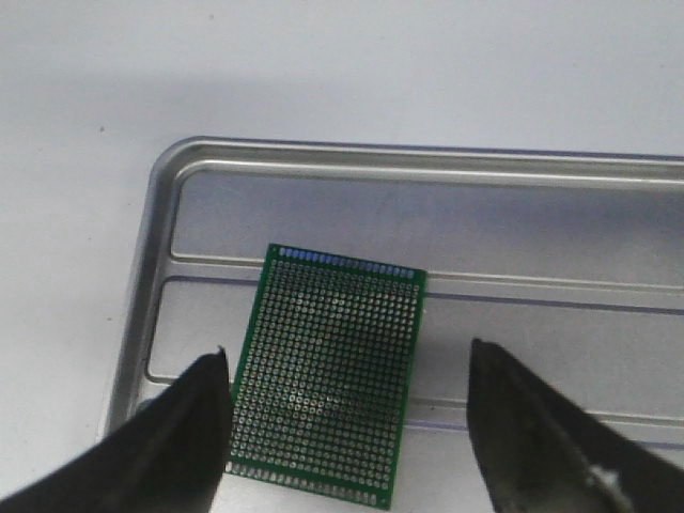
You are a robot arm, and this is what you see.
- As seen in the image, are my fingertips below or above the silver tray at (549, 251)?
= below
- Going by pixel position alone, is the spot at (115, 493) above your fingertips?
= no
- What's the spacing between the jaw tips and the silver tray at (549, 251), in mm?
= 112
